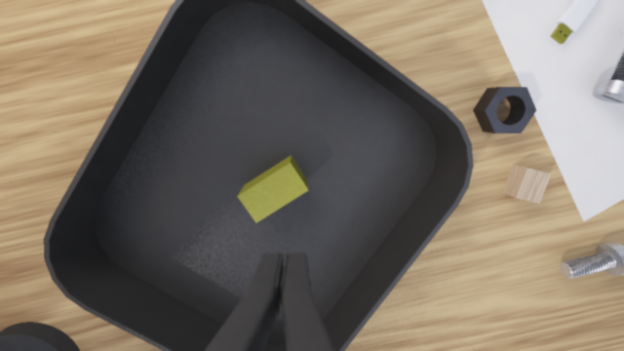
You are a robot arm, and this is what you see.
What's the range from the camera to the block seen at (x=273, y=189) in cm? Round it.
26 centimetres

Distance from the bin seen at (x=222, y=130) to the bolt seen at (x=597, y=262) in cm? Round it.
36 centimetres

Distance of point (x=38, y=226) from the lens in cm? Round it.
30 centimetres

